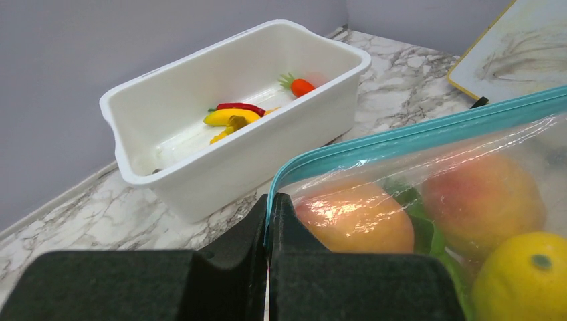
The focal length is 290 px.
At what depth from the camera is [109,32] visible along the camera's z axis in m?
0.532

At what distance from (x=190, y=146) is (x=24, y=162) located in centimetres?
29.9

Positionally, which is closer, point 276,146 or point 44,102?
point 276,146

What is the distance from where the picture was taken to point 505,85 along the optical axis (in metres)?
0.508

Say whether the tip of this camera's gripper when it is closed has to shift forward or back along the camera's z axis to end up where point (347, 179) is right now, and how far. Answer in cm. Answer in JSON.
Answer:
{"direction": "forward", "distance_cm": 2.3}

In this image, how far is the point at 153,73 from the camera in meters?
0.570

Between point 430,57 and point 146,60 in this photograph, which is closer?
point 146,60

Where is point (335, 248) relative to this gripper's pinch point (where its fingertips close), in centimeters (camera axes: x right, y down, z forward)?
(3.4, 2.7, 0.9)

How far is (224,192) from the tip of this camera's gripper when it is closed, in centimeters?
33.2

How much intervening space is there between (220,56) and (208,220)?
1.159 ft

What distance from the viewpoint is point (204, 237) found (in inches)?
18.23

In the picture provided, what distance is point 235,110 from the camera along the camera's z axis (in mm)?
624

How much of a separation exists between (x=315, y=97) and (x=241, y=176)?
17.0cm

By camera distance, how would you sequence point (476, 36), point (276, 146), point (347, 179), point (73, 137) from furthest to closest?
point (476, 36), point (73, 137), point (276, 146), point (347, 179)

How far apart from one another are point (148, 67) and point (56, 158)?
258 millimetres

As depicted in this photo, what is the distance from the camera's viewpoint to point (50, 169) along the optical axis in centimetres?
57.2

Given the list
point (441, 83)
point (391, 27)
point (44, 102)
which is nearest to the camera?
point (44, 102)

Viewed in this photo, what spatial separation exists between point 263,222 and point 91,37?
59.2 cm

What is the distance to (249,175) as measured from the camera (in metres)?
0.473

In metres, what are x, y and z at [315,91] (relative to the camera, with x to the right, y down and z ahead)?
(0.044, -0.107, 0.429)

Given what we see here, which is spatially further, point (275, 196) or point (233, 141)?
point (233, 141)

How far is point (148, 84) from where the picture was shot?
568mm

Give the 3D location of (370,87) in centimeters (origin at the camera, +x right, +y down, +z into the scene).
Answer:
(19.4, -17.5, 66.4)

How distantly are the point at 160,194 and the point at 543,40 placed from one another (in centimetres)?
65.9

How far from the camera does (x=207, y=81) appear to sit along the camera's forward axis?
633mm

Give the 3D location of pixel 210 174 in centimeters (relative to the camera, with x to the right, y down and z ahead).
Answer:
(-10.9, 1.4, 41.7)

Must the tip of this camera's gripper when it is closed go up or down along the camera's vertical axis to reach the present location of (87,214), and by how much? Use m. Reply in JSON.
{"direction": "down", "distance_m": 0.076}
